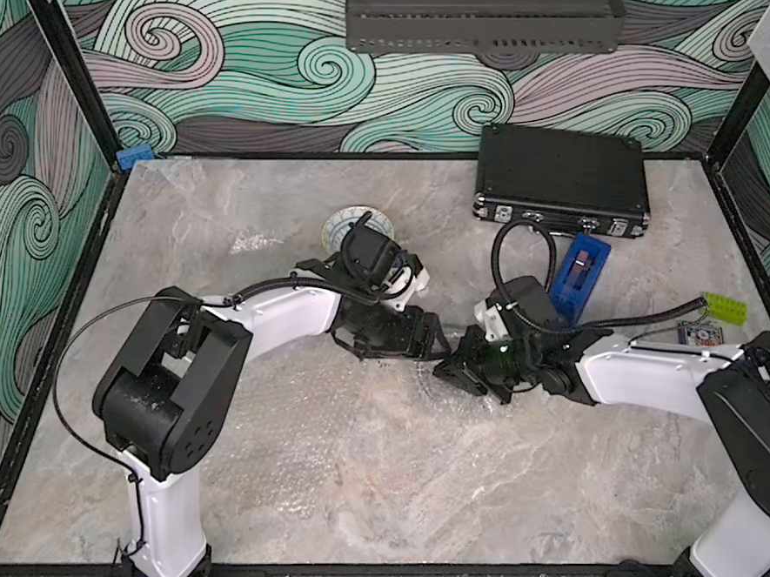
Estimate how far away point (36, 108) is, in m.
1.024
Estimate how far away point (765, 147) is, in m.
1.131
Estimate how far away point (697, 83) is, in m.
1.166
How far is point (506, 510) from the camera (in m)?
0.816
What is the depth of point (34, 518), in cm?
81.7
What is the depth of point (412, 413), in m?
0.905
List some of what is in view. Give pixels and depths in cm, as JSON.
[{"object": "blue corner clip", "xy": [126, 159], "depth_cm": 124.4}, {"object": "black hard case", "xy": [518, 169], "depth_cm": 116.2}]
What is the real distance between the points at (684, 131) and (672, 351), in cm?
78.9
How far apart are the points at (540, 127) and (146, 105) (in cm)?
75.5
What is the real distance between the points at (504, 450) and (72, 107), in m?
0.926
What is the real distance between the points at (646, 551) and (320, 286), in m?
0.541
